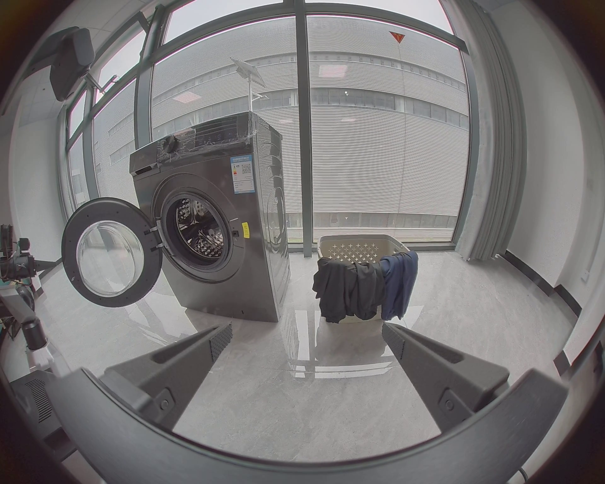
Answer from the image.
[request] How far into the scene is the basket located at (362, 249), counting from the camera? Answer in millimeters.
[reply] 798 millimeters
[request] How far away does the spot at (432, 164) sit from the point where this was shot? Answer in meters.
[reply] 1.044 meters
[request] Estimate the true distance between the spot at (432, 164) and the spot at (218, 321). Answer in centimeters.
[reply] 183.7 centimeters
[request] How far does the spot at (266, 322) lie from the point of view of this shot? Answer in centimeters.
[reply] 72.9 centimeters
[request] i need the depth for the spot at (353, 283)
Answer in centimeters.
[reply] 54.1 centimeters
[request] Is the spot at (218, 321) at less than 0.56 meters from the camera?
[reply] no
